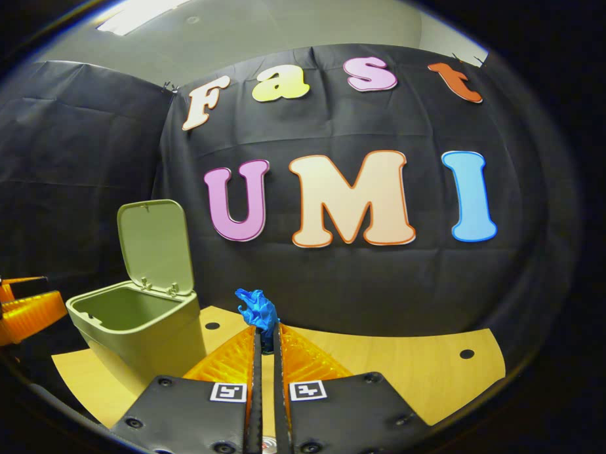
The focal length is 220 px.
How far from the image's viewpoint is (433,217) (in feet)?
1.775

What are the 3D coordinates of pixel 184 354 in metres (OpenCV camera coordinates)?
(-0.205, 0.269, 0.269)

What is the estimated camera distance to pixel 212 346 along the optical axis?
0.499 m

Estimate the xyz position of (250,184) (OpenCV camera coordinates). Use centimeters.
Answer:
(-18.4, -17.6, 71.9)

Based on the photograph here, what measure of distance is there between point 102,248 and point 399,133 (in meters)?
1.245

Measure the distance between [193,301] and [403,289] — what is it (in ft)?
1.881

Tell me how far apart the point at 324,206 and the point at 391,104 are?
49.7 centimetres

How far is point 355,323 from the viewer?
2.020 feet

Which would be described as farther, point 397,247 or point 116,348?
point 397,247

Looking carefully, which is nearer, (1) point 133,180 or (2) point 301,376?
(2) point 301,376

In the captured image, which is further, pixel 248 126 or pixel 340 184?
pixel 248 126

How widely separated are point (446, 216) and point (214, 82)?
1.243 meters

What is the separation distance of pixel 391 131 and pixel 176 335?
0.823 meters

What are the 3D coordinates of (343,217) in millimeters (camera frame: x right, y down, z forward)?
(126, -34, 625)

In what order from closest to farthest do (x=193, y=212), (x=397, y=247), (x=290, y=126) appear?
1. (x=397, y=247)
2. (x=290, y=126)
3. (x=193, y=212)

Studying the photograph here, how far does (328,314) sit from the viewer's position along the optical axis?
0.644 m

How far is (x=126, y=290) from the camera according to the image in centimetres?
33.8

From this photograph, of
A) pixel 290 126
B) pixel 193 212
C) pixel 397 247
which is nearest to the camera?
pixel 397 247

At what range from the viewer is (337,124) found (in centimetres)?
63.0

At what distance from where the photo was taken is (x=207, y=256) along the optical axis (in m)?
0.792

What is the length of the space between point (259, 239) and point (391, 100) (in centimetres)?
75.6

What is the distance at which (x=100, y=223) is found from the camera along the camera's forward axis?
560mm

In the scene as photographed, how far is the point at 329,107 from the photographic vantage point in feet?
2.085
